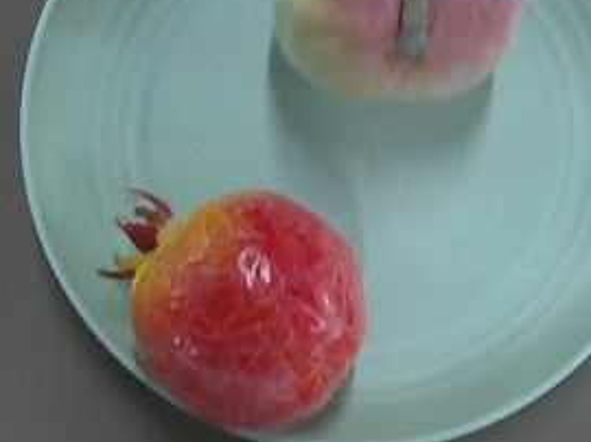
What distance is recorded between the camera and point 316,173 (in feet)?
1.214

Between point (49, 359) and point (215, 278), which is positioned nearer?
point (215, 278)

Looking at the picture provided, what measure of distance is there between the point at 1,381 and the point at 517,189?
0.205 meters

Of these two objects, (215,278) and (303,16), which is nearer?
(215,278)

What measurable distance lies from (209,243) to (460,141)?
0.356 ft

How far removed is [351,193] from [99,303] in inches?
3.87

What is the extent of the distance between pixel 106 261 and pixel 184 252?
5.9 cm

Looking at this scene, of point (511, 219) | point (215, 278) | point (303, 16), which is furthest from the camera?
point (511, 219)

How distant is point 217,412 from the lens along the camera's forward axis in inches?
12.84

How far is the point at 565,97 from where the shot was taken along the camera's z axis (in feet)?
1.184

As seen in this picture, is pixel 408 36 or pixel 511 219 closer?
pixel 408 36

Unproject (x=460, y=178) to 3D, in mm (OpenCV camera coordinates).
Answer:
(60, -16, 367)

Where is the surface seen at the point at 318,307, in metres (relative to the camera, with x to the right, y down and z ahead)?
(0.007, 0.027, 0.315)

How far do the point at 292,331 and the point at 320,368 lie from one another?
17 mm

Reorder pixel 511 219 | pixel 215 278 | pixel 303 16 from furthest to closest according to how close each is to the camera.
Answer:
pixel 511 219, pixel 303 16, pixel 215 278

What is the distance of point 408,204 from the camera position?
0.368 m

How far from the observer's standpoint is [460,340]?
1.188 feet

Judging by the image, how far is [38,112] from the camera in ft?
1.177

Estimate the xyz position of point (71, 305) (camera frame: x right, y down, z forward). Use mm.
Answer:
(-84, 32, 381)

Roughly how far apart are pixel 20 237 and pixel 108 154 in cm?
4.8

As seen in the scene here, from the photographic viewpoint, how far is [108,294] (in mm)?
361

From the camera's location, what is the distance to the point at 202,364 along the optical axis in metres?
0.315

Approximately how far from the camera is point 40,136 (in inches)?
14.16
